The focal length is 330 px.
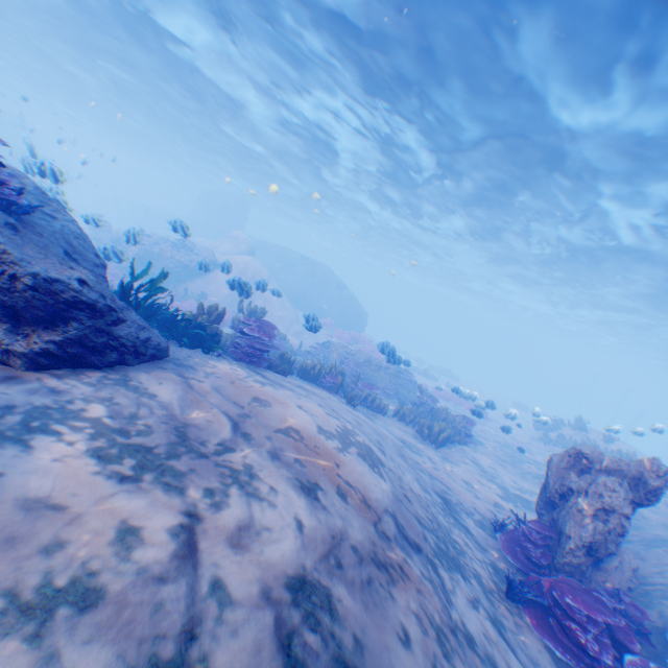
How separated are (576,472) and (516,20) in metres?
12.0

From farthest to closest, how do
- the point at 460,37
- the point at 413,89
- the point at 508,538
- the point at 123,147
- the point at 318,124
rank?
the point at 123,147
the point at 318,124
the point at 413,89
the point at 460,37
the point at 508,538

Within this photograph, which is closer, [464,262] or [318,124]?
[318,124]

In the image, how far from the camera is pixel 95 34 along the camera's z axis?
2000cm

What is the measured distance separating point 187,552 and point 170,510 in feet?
1.23

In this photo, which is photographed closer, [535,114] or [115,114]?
[535,114]

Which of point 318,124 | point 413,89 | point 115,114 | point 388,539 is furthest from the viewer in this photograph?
point 115,114

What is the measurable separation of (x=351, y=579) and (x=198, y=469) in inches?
64.7

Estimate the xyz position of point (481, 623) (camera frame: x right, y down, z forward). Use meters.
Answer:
(1.86, 3.64, 4.20)

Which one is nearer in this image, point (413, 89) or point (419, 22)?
point (419, 22)

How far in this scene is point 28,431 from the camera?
2.71 meters

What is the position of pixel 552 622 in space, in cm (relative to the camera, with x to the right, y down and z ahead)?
(334, 440, 510)

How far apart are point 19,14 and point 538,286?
46.0 m

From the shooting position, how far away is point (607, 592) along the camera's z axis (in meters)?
5.71

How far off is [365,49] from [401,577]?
16239 millimetres

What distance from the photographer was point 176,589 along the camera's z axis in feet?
6.57

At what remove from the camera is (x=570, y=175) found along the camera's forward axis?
15164mm

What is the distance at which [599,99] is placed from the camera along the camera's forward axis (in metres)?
10.8

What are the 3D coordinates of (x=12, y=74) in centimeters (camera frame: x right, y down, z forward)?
(-3456, -2783, 3584)

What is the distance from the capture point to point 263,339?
8812 millimetres

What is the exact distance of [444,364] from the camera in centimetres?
6250

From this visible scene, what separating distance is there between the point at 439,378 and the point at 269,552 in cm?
3355

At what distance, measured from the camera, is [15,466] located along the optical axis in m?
2.33
